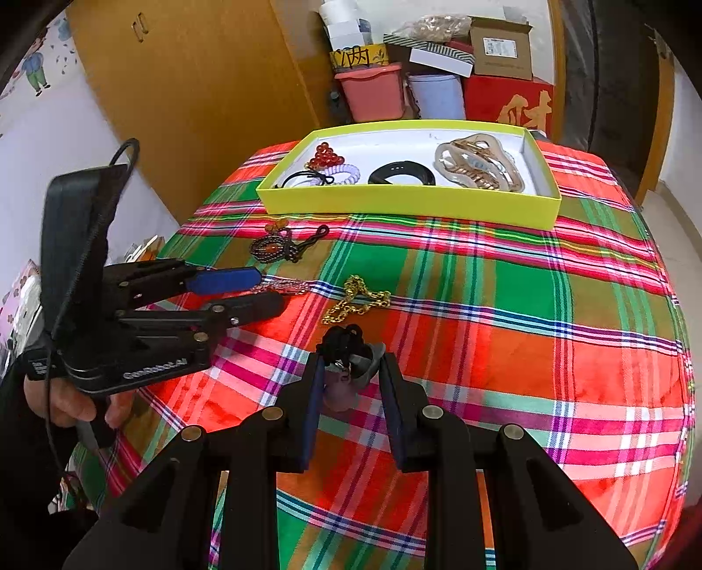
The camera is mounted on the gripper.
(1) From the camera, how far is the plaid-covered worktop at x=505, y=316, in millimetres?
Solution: 145
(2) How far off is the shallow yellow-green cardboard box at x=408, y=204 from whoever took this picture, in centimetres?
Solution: 20.7
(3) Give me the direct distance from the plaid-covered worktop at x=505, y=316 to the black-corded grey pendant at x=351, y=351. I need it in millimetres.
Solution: 99
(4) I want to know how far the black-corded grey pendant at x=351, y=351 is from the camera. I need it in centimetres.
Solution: 11.7
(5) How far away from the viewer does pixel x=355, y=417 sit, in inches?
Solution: 5.3
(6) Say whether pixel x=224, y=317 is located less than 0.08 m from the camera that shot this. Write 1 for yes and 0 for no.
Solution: 0
